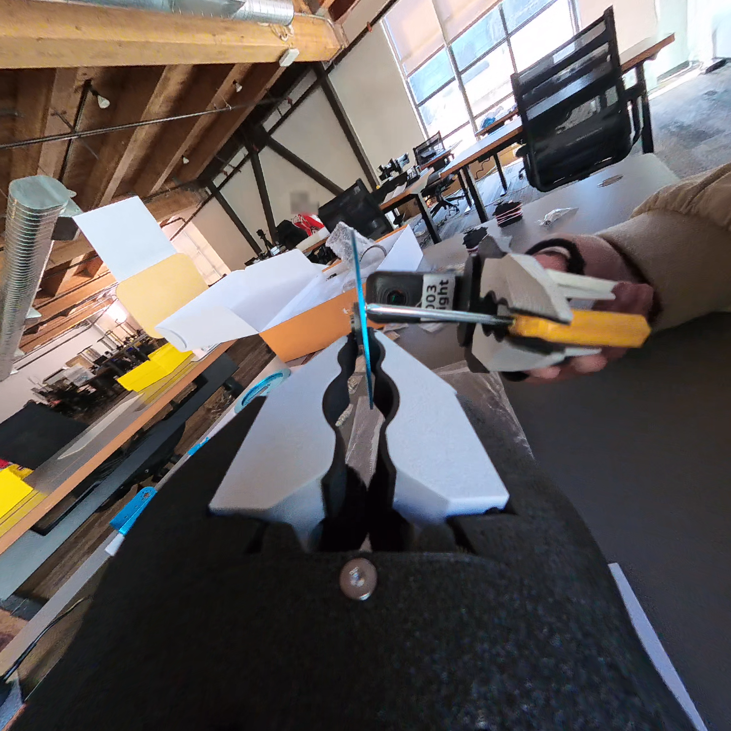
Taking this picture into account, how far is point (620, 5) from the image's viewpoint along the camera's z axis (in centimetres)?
362.0

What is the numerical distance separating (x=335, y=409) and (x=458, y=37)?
6676mm

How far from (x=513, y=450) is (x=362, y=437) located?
27.5cm

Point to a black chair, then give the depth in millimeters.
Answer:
(573, 110), 1691 millimeters

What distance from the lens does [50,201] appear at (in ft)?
10.819

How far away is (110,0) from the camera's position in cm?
210.7

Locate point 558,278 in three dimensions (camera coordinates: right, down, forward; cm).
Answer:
(9.5, -4.3, 15.1)

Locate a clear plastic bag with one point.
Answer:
(486, 395)

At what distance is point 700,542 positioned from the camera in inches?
5.82

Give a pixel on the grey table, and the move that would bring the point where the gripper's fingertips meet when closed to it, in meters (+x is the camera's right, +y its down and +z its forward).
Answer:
(632, 435), offset (0.175, 0.060, 0.048)

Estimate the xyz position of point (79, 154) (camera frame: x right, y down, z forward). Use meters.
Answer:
(-4.191, -3.098, 4.492)

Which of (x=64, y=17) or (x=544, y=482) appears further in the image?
(x=64, y=17)

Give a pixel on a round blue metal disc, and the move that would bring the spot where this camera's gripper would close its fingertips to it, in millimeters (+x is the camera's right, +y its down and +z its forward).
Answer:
(361, 316), offset (-1, -5, -32)

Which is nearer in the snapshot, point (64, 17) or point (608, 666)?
point (608, 666)

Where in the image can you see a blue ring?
(263,389)

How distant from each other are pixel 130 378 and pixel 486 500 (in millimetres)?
1777

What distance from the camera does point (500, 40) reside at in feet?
14.405

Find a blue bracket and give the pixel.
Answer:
(134, 510)

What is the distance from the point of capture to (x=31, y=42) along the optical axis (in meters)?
2.036

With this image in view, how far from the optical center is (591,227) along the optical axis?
438mm

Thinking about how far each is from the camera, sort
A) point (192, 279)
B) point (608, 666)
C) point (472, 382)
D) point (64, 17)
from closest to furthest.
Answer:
point (608, 666) → point (472, 382) → point (192, 279) → point (64, 17)

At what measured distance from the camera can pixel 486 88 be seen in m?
4.779

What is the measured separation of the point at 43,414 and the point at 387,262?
225.3 cm
